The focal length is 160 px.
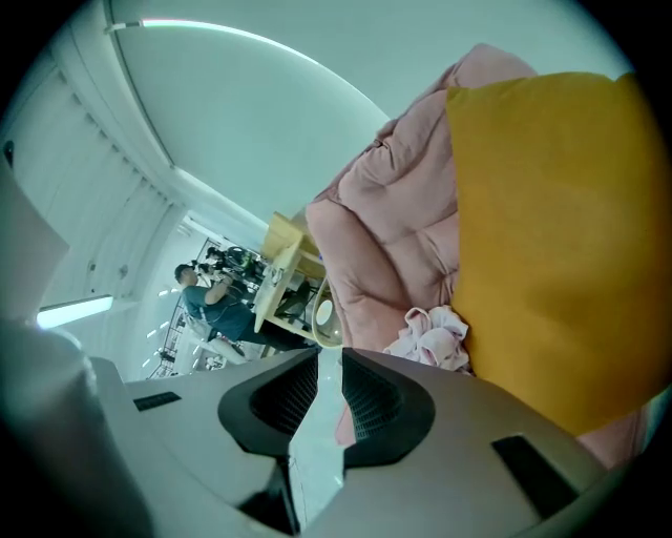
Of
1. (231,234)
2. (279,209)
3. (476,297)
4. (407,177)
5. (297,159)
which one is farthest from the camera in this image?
(231,234)

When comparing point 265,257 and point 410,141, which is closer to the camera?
point 410,141

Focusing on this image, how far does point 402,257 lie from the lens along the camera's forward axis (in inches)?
16.62

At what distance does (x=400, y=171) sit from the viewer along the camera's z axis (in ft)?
0.994

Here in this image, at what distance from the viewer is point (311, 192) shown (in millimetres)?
1075

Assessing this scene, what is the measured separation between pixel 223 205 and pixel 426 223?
83.73 inches

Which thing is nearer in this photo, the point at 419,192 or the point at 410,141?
the point at 410,141

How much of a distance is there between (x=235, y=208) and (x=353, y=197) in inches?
73.87

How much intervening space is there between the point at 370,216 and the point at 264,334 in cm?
158.0

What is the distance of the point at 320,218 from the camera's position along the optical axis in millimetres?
463

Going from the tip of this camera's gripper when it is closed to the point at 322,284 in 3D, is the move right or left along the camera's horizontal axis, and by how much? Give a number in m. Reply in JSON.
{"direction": "left", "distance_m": 0.090}

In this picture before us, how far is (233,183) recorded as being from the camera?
126.6 cm

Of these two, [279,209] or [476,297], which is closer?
[476,297]

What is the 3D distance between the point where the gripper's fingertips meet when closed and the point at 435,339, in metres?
0.269

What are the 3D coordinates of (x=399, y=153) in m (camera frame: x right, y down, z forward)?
(0.135, -0.241, 0.280)

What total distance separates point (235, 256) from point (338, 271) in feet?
8.016

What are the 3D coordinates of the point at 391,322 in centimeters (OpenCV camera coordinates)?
(15.0, 14.7, 40.5)

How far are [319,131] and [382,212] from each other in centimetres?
59.7

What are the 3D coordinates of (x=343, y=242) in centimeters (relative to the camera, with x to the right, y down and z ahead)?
(2.2, -7.2, 43.9)

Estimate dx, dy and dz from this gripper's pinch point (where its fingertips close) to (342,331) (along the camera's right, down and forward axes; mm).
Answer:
(27, 133, 336)

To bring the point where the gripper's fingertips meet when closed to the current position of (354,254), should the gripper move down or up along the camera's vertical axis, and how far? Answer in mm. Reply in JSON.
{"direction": "up", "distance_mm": 89}

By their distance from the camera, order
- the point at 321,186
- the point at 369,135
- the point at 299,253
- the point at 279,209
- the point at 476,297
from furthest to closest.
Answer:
the point at 279,209, the point at 299,253, the point at 321,186, the point at 369,135, the point at 476,297

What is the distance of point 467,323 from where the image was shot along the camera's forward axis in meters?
0.264

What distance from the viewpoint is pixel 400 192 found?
33.7 cm

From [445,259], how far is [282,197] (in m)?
1.276

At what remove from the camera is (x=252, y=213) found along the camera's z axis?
5.699 feet

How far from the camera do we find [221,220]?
75.39 inches
